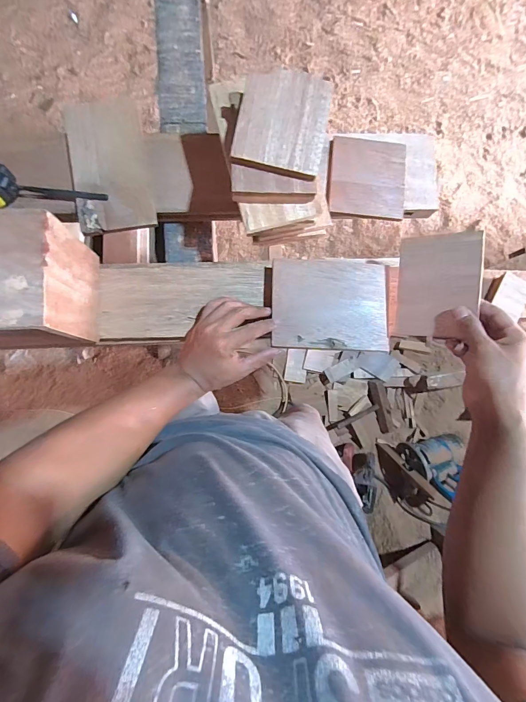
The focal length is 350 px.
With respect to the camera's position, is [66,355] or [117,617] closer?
[117,617]

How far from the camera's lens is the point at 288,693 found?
16.6cm

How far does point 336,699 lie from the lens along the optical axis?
15.9cm

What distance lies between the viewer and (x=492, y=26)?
1.395m

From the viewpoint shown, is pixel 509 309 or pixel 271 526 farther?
pixel 509 309

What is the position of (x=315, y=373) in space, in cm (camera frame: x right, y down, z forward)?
(19.4, 8.4, 131.0)

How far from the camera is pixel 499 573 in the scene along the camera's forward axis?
0.351m

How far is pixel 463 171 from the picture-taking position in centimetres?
140.3

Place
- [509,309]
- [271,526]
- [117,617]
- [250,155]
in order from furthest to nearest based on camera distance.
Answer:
[509,309] → [250,155] → [271,526] → [117,617]

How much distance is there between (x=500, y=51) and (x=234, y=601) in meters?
2.040

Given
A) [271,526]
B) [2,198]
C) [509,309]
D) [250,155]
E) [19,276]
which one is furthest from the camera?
[509,309]

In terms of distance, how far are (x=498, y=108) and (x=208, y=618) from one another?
192.9 cm

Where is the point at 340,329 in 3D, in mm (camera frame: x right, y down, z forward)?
(113, -32, 517)

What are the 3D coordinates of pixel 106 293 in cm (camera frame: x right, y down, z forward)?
(-22.8, -8.3, 51.4)

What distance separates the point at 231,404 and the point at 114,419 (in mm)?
909

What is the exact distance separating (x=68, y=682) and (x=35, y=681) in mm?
13

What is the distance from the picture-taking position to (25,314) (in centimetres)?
36.3

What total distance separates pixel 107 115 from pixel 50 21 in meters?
1.213

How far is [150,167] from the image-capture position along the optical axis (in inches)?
21.30

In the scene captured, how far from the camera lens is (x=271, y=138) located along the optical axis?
43.2 centimetres

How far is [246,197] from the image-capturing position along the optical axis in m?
0.451

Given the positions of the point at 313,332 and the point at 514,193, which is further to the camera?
the point at 514,193

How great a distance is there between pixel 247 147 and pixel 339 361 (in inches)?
38.02
